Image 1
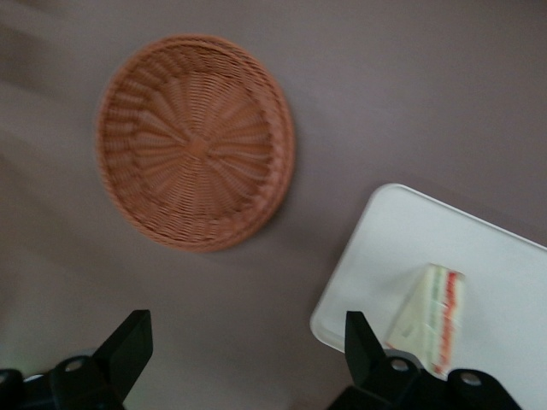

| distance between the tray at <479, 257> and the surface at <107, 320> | 0.607 m |
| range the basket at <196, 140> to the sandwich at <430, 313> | 0.400 m |
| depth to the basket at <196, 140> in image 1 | 0.488 m |
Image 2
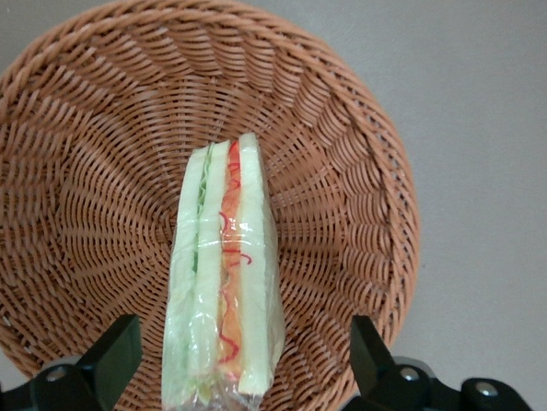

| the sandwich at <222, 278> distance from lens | 0.175 m |
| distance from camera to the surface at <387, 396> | 0.093 m |
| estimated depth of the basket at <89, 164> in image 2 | 0.260 m |
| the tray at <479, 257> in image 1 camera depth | 0.458 m |
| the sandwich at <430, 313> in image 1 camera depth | 0.429 m |
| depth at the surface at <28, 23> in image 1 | 0.524 m |
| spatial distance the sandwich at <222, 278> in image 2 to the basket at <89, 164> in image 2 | 0.154 m |
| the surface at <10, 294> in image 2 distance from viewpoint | 0.247 m |
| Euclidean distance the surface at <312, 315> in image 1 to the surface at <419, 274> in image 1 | 0.168 m |
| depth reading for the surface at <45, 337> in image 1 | 0.611 m |
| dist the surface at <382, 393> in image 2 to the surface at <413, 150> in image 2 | 0.200 m |
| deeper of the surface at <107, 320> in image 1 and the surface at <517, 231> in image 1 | the surface at <107, 320> in image 1 |
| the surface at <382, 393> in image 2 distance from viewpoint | 0.094 m |
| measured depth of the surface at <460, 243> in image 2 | 0.267 m |
